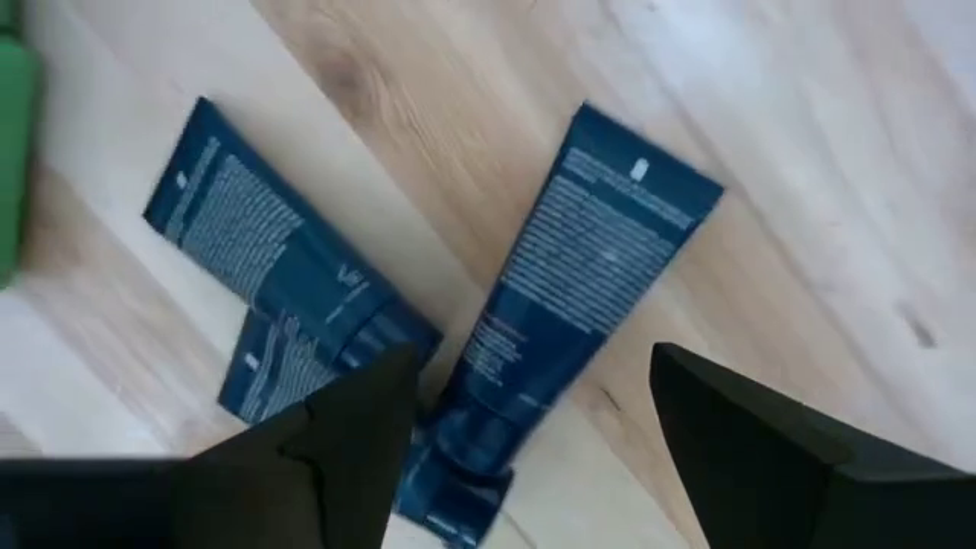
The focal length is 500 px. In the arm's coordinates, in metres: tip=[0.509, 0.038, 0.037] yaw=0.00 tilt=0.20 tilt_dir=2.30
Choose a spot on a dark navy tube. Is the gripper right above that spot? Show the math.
Dark navy tube: pixel (626, 203)
Going straight down, the gripper lands at: (539, 334)
Gap right in the picture ≈ 0.021 m
Gap up in the picture ≈ 0.033 m
Picture right, in the arm's axes = (cos(yaw), sin(yaw)) = (cos(0.00), sin(0.00)) = (1.000, 0.000)
Picture up, in the arm's axes = (-sin(yaw), cos(yaw)) = (0.000, 1.000)
Move = gap right × picture right + gap up × picture up = 0.021 × (1.000, 0.000) + 0.033 × (0.000, 1.000) = (0.021, 0.033) m
Goal = tip + move = (0.509, 0.038) + (0.021, 0.033) = (0.530, 0.071) m
Length of the move = √(0.021² + 0.033²) = 0.039 m
Lined up (within 0.02 m)? 0.039 ≥ 0.02, so no
